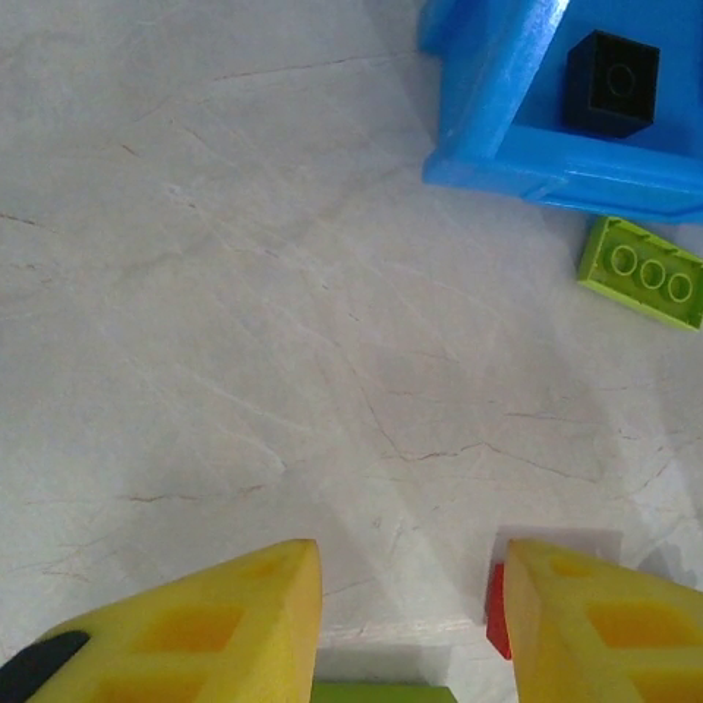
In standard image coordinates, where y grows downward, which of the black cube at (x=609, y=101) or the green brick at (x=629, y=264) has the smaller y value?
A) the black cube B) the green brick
A) the black cube
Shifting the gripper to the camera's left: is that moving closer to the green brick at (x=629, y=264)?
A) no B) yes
A) no
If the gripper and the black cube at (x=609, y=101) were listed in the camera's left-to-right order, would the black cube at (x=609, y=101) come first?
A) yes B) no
B) no
